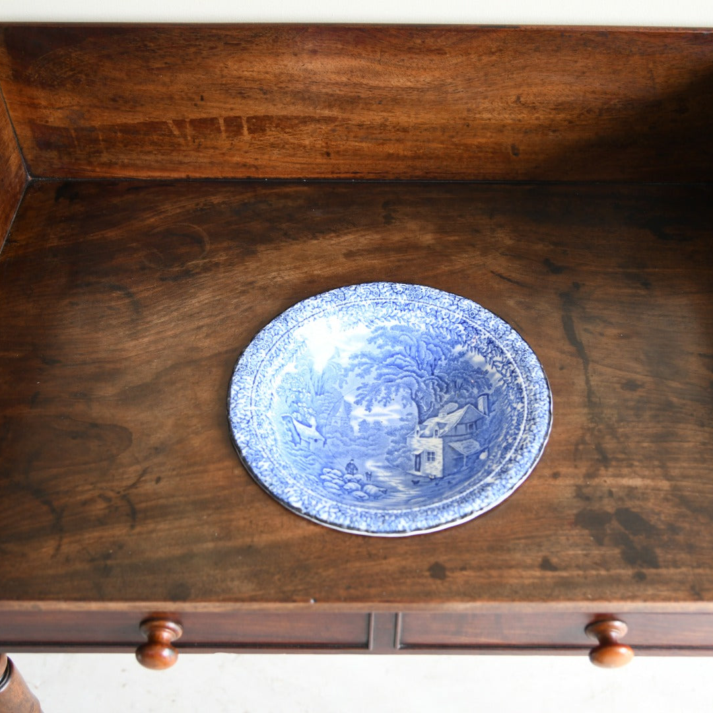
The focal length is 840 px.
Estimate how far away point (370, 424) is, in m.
0.971
